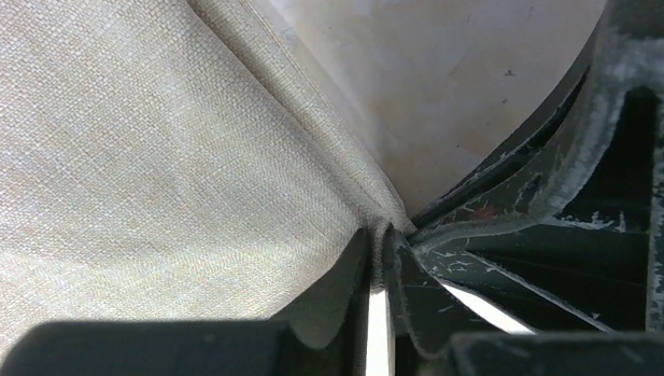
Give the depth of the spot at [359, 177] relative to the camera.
approximately 15 centimeters
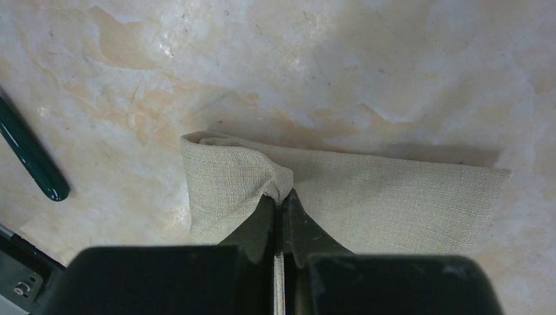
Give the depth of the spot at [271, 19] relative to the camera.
approximately 14 centimeters
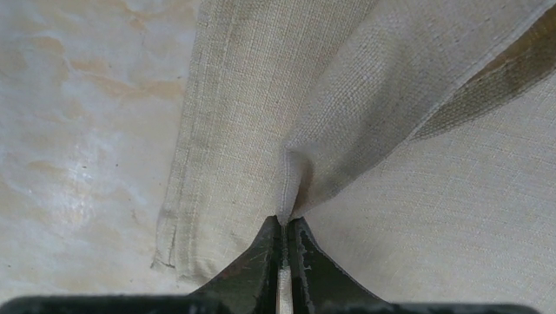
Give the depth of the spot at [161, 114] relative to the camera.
approximately 17 centimeters
